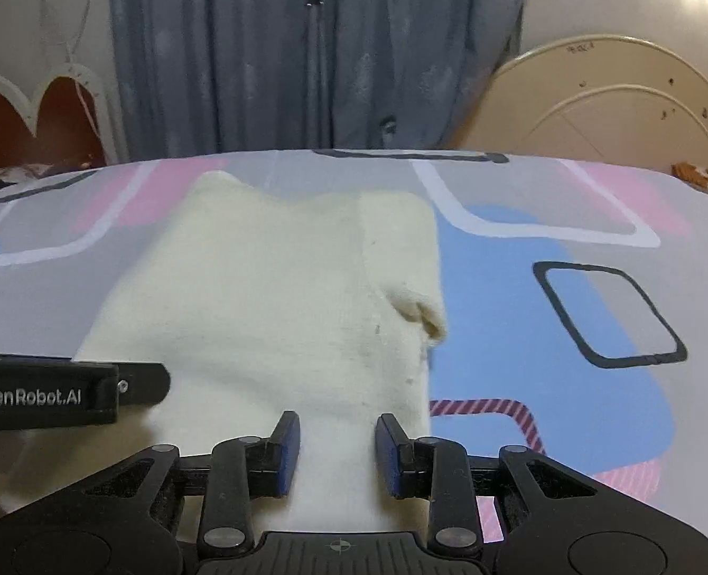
- Okay, how far behind pixel (94,314) does pixel (549,122) sit? Report lengths in m. Use a full sentence.
- Depth-wise, pixel (549,122) exceeds pixel (94,314) by 1.01 meters.
- Give the 3D distance separating pixel (94,314) and pixel (413,147). Report lengths in m. Use a full sentence.
- Taking depth into account, pixel (94,314) and pixel (413,147) are 1.15 meters apart.
- Let me know the depth of pixel (305,141). Report lengths in m. Use a full sentence.
- In this image, the depth of pixel (305,141) is roughly 1.27 meters.
